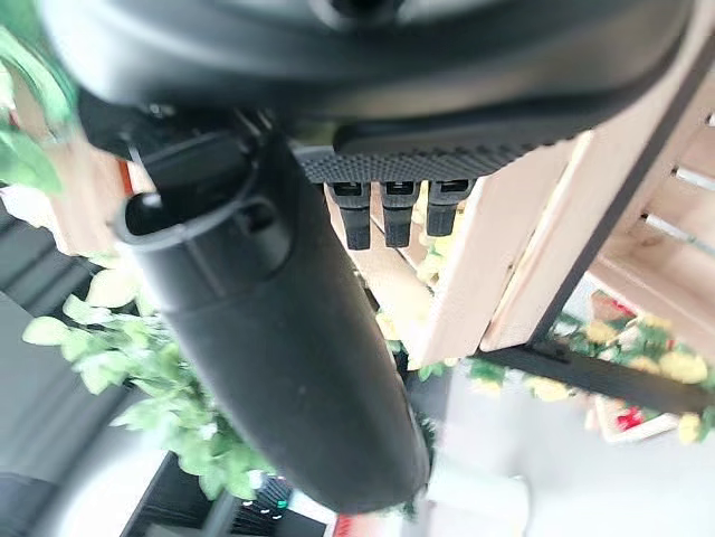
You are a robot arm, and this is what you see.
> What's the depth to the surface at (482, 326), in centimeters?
29 cm
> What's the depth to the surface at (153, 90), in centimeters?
5 cm
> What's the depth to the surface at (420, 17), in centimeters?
5 cm
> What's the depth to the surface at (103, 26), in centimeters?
5 cm
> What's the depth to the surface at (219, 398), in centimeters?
8 cm
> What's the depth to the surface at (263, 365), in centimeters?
7 cm
